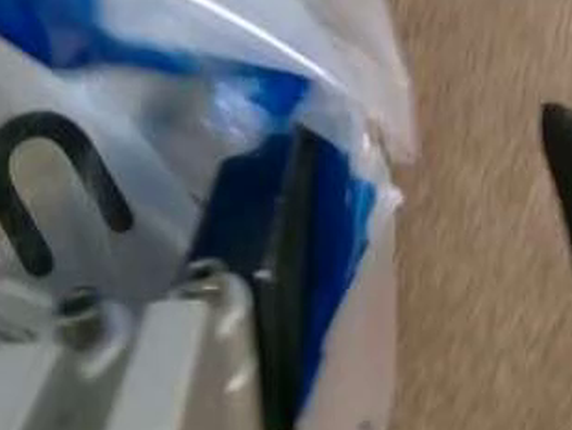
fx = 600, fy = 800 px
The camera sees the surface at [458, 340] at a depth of 360 millimeters.
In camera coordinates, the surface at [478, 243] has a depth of 368 millimeters.
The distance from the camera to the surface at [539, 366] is 342 millimeters.
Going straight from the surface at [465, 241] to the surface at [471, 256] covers 8 millimeters.
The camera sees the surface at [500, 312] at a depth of 354 millimeters.
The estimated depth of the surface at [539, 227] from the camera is 357 millimeters.
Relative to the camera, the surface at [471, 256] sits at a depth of 368 millimeters.
